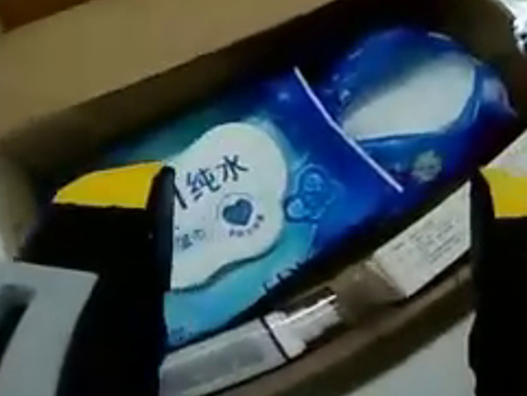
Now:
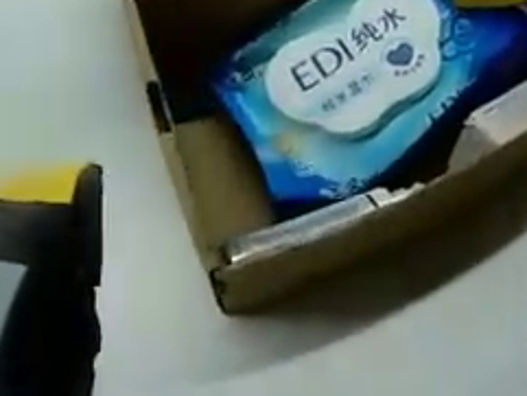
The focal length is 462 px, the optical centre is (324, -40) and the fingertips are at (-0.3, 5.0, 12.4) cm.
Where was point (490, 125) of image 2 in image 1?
[391, 271]
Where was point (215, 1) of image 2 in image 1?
[72, 124]
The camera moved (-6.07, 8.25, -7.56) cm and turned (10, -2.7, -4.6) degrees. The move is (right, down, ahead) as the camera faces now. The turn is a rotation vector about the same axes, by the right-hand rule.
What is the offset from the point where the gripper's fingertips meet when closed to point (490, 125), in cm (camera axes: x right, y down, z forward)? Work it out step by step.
In image 1: (391, 271)
Lens distortion: too large to triangulate
Estimated depth: about 21.8 cm
Right of the camera: about 8.7 cm
Down from the camera: about 8.6 cm
Offset = (right, down, depth) - fingertips = (8.7, 8.6, 21.8) - (-0.3, 5.0, 12.4) = (9.0, 3.6, 9.4) cm
If I closed now, would that point be between the fingertips? no
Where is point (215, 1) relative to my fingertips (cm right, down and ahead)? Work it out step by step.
In image 1: (72, 124)
Lens distortion: too large to triangulate
Estimated depth: about 26.0 cm
Right of the camera: about -6.3 cm
Down from the camera: about 2.4 cm
Offset = (right, down, depth) - fingertips = (-6.3, 2.4, 26.0) - (-0.3, 5.0, 12.4) = (-6.0, -2.6, 13.6) cm
If I closed now, would that point be between the fingertips? no
